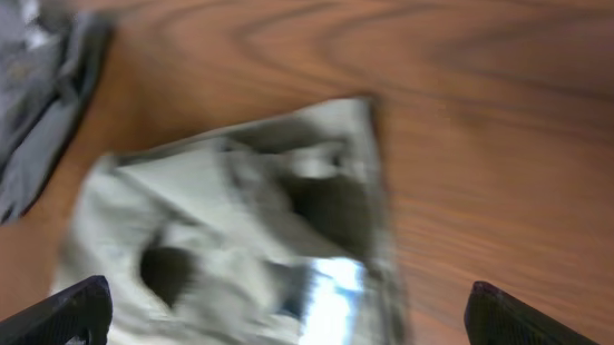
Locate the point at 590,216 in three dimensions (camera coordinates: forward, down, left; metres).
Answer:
(0.236, 0.028, -0.179)

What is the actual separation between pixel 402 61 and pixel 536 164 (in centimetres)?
12.3

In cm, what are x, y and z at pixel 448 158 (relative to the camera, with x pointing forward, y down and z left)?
(27.1, -1.0, -10.4)

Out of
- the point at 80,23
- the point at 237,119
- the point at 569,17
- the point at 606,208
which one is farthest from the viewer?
the point at 80,23

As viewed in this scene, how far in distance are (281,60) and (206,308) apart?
0.23 m

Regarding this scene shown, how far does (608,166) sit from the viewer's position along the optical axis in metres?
0.24

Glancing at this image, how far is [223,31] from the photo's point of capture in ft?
1.20

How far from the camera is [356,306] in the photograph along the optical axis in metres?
0.27

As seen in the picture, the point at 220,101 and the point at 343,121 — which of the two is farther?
the point at 220,101

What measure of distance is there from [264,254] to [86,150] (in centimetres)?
30.6

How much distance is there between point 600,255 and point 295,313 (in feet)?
0.67

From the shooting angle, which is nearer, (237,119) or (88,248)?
(88,248)

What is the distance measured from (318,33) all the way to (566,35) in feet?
0.61

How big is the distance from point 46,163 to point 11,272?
14.6 cm

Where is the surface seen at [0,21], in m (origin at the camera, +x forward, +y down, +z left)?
(0.428, -0.188, 0.381)

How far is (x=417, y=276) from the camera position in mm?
264

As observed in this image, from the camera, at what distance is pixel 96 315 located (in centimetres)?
8.6

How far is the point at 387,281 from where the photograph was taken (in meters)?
0.27

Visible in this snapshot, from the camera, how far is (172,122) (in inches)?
14.52

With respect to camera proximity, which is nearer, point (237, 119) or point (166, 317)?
point (166, 317)

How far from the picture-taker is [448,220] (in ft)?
0.87

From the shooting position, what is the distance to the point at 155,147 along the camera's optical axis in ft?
1.22

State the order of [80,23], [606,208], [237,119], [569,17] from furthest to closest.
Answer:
[80,23]
[237,119]
[569,17]
[606,208]
